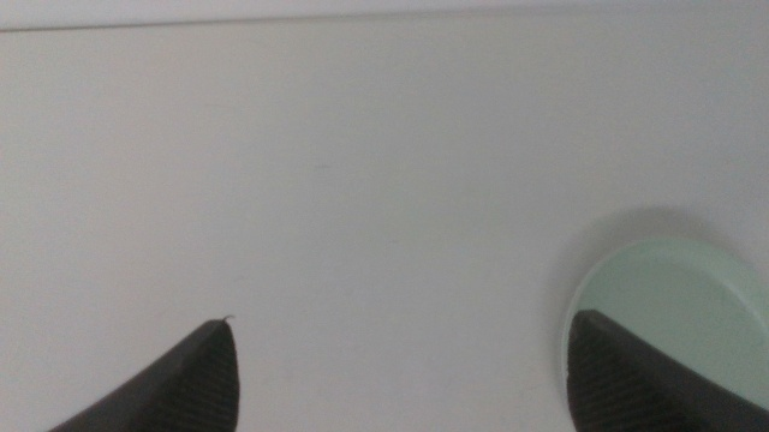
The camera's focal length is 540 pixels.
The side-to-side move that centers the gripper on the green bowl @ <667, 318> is 0.212m to the right.
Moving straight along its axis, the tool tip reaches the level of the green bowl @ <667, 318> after 0.260m.
